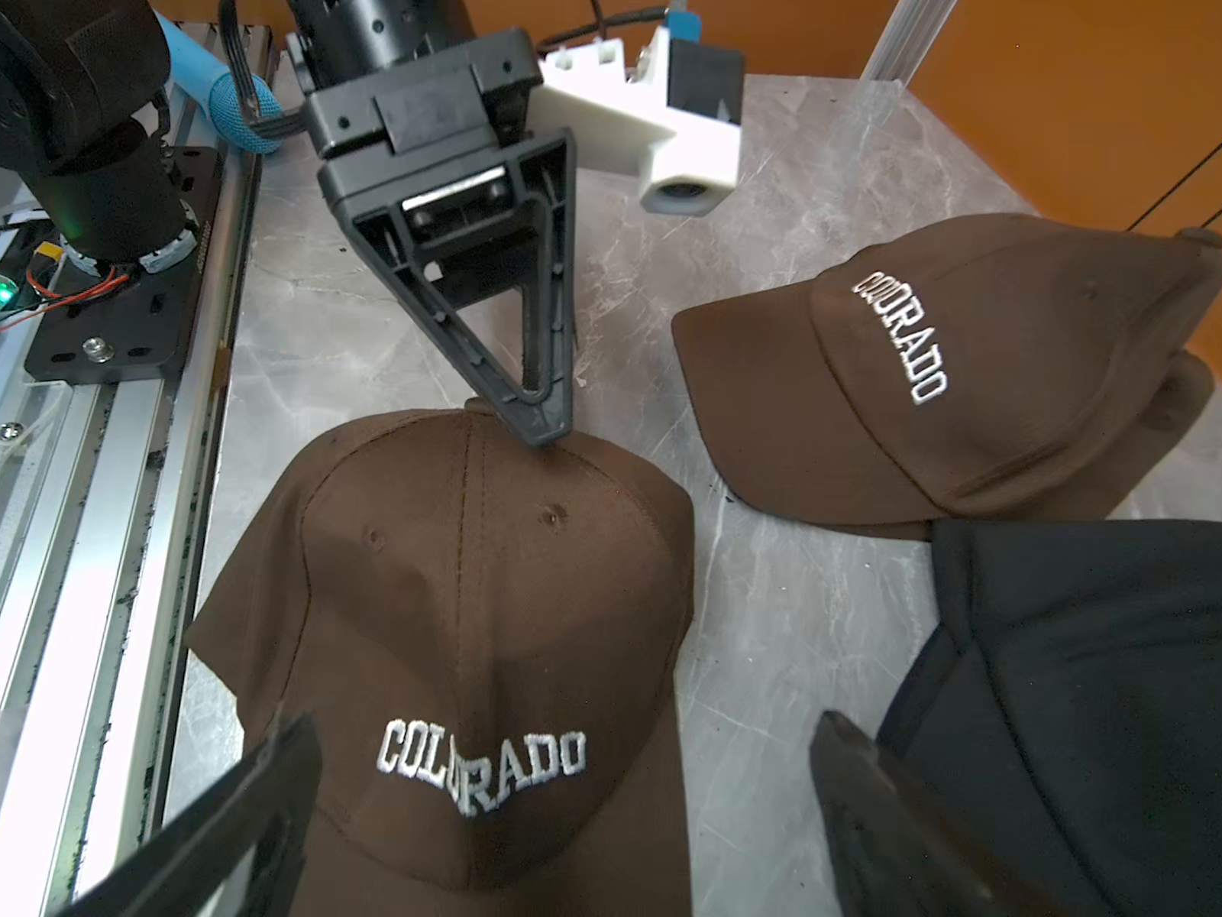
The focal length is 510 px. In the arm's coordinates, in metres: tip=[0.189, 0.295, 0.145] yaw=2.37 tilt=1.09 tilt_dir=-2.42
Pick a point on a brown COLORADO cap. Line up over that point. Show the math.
Brown COLORADO cap: at (450, 597)
Spot straight below the gripper: (530, 781)
Offset right in the image ≈ -0.029 m
Offset up in the image ≈ 0.041 m
Image right, in the arm's axes = (cos(yaw), sin(yaw)) = (cos(2.37), sin(2.37)) = (-0.717, 0.697)
Image up, in the arm's axes = (-sin(yaw), cos(yaw)) = (-0.697, -0.717)
Move = offset right × image right + offset up × image up = -0.029 × (-0.717, 0.697) + 0.041 × (-0.697, -0.717) = (-0.008, -0.050) m
New position = tip + move = (0.189, 0.295) + (-0.008, -0.050) = (0.181, 0.245) m
Distance to move = √((-0.008)² + (-0.050)²) = 0.051 m
Lined up before the move (within 0.02 m)? 0.051 ≥ 0.02, so no
